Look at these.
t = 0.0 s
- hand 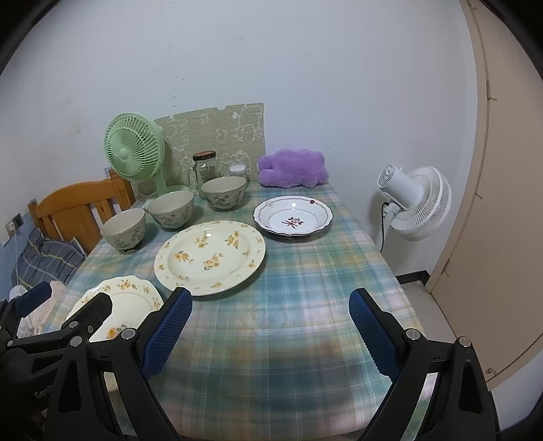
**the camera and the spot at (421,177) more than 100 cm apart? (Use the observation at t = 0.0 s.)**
no

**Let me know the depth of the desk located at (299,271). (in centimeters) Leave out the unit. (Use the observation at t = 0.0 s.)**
35.0

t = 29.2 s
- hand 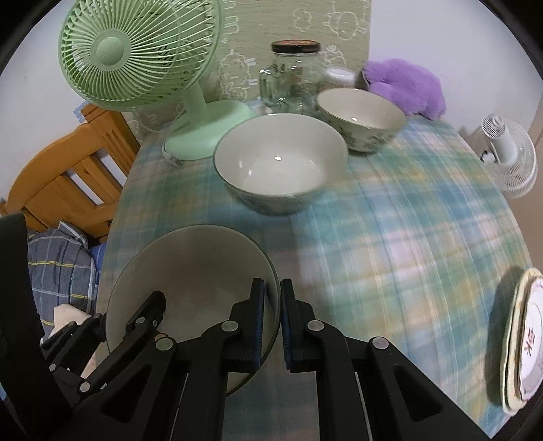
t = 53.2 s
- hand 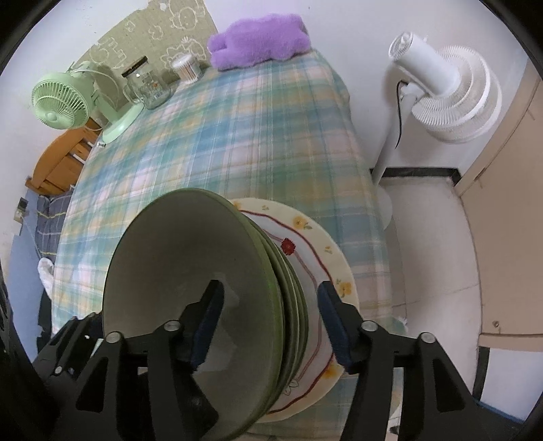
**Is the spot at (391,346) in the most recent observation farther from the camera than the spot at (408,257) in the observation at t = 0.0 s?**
no

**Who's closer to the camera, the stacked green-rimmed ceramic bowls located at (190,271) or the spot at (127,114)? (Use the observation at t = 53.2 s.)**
stacked green-rimmed ceramic bowls located at (190,271)

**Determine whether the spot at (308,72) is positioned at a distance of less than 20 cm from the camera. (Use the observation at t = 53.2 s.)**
no

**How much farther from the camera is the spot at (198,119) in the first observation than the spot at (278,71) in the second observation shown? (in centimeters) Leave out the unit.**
36.9

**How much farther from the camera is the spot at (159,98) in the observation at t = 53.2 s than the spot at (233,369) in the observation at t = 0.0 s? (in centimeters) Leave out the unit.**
16.6

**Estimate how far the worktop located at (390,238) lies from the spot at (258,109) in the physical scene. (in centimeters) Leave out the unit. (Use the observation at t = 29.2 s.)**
32.2

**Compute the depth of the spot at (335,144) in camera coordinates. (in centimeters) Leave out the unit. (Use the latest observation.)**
23.6

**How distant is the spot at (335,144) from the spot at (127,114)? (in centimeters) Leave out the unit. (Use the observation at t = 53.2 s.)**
55.5

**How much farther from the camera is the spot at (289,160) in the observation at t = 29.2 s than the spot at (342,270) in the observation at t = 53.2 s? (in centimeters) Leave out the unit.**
8.1

